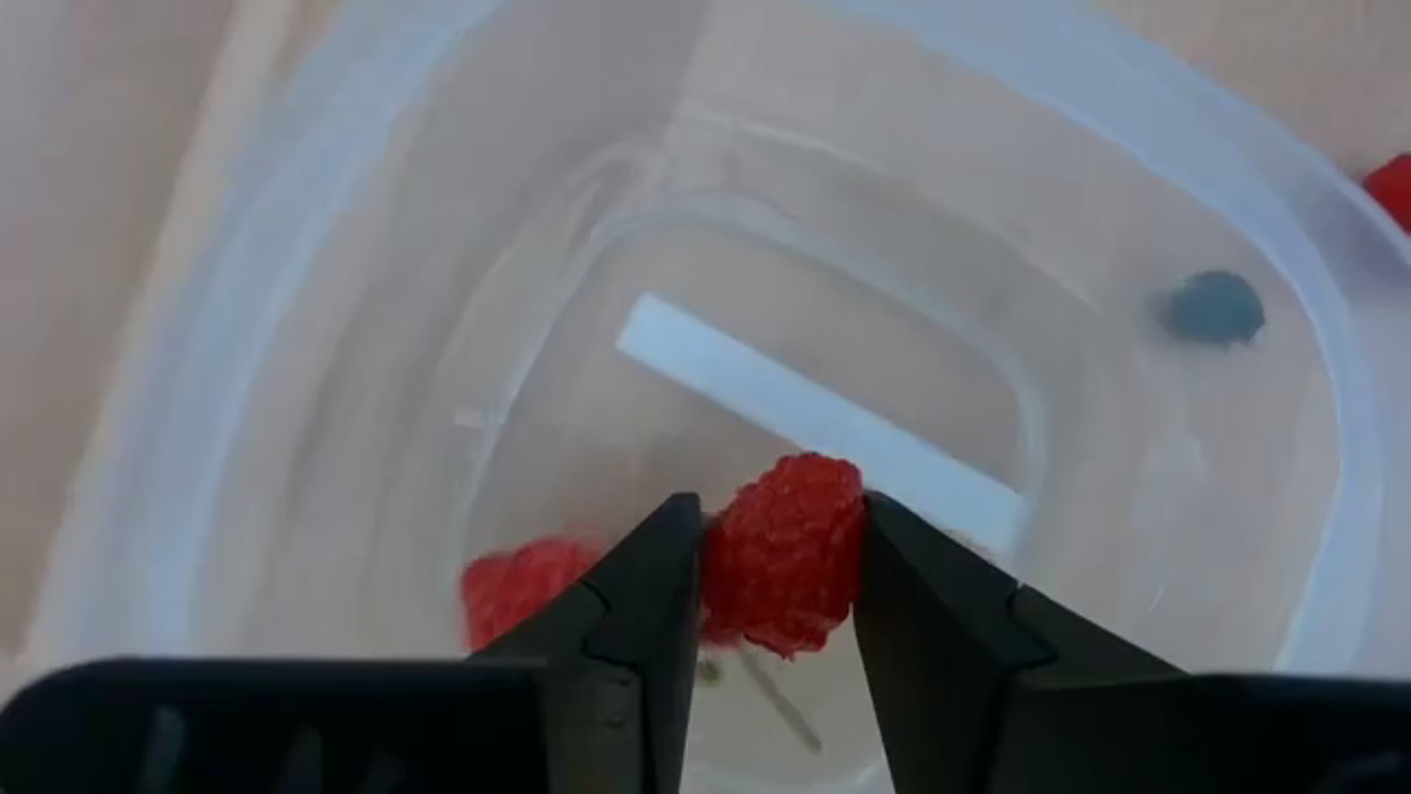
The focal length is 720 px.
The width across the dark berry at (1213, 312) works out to 0.019 m.
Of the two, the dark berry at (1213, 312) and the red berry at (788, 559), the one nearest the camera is the red berry.
